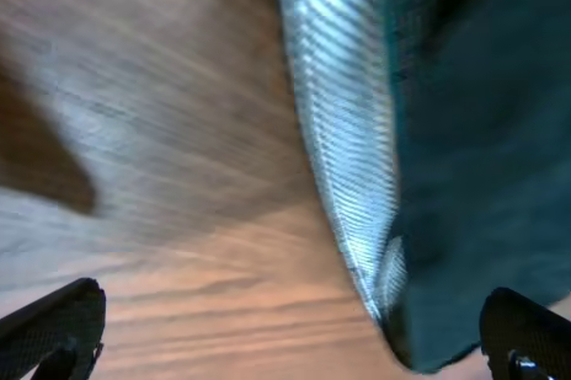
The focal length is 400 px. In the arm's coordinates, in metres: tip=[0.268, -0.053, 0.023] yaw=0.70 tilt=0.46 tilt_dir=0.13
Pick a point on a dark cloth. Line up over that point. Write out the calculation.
Dark cloth: pixel (538, 31)
Going straight down, the gripper lands at: (245, 196)
Offset right in the picture: about 0.092 m
Offset up in the picture: about 0.042 m
Picture right, in the arm's axes = (cos(yaw), sin(yaw)) = (cos(0.70), sin(0.70)) = (0.765, 0.644)
Picture up, in the arm's axes = (-sin(yaw), cos(yaw)) = (-0.644, 0.765)
Move = offset right * picture right + offset up * picture up = 0.092 * (0.765, 0.644) + 0.042 * (-0.644, 0.765) = (0.043, 0.091) m
Goal = tip + move = (0.268, -0.053) + (0.043, 0.091) = (0.311, 0.038) m
Length of the move = sqrt(0.043^2 + 0.091^2) = 0.101 m
Lined up before moving (within 0.02 m)? 0.101 >= 0.02, so no
